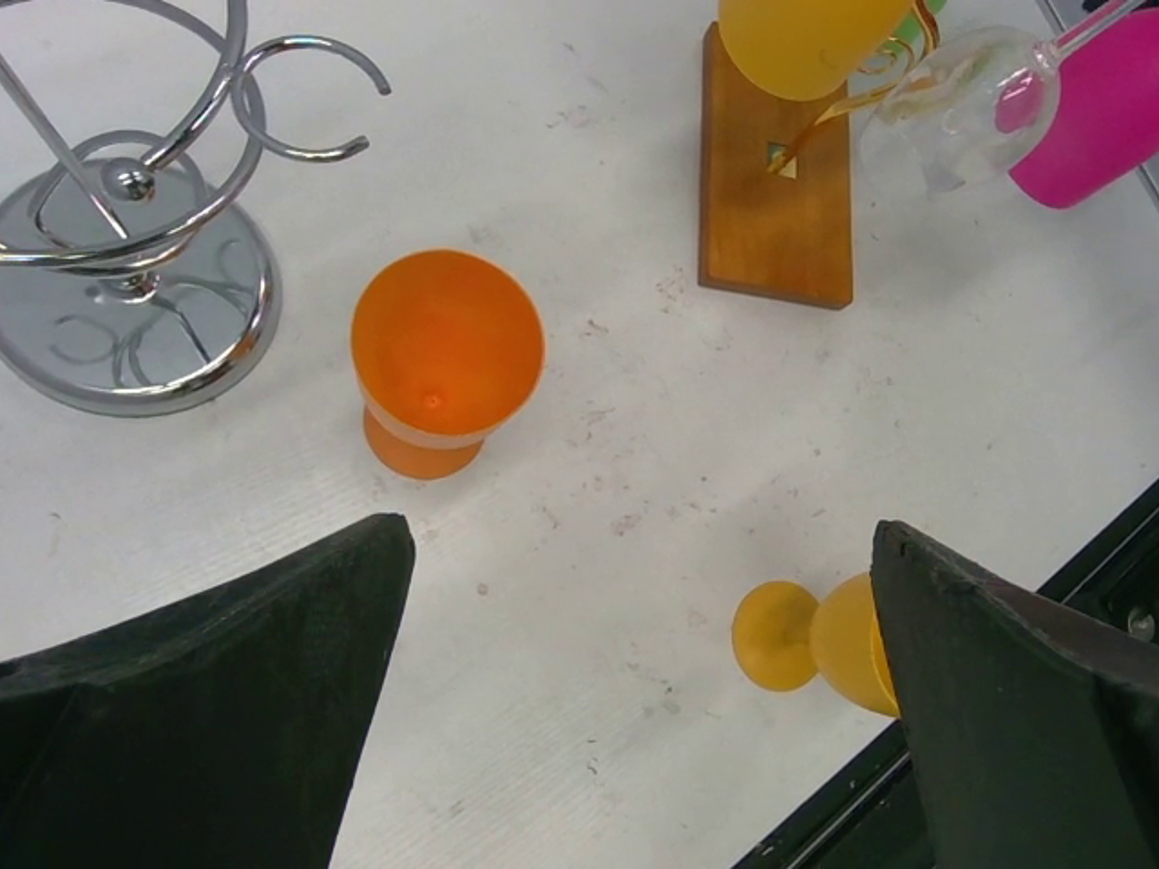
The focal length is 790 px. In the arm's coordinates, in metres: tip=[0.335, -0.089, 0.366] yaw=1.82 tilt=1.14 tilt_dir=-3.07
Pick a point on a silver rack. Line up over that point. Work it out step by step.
Silver rack: at (118, 299)
Where the gripper would land: (454, 590)
Gap right in the picture ~ -0.194 m
Gap up in the picture ~ 0.151 m
Picture right, in the arm's axes = (cos(yaw), sin(yaw)) = (cos(1.82), sin(1.82)) = (-0.247, 0.969)
Picture up, in the arm's axes = (-sin(yaw), cos(yaw)) = (-0.969, -0.247)
Move = gap right * picture right + gap up * picture up = -0.194 * (-0.247, 0.969) + 0.151 * (-0.969, -0.247) = (-0.098, -0.225) m
New position = tip + move = (0.335, -0.089) + (-0.098, -0.225) = (0.237, -0.314) m
Distance to move = sqrt((-0.098)**2 + (-0.225)**2) = 0.245 m
Lined up already (within 0.02 m)? 0.245 >= 0.02, so no
